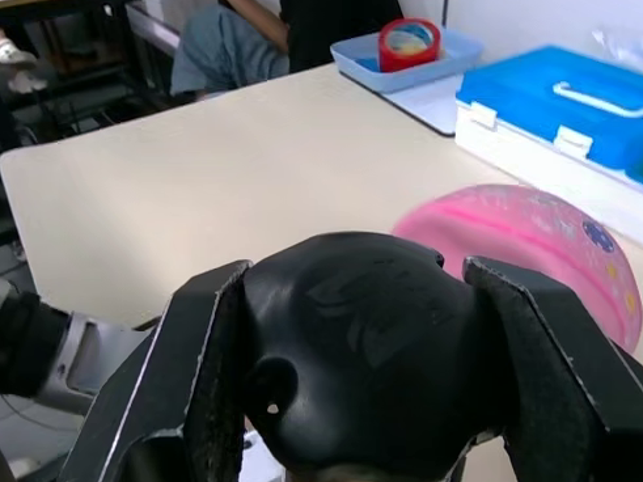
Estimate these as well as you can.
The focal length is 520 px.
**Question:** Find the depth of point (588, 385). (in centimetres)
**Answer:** 6.1

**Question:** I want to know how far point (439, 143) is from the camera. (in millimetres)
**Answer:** 702

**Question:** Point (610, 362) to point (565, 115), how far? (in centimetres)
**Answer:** 56.3

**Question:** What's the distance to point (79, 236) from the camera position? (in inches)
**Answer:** 22.5

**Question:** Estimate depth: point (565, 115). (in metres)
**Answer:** 0.556

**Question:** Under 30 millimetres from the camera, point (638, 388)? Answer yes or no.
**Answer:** No

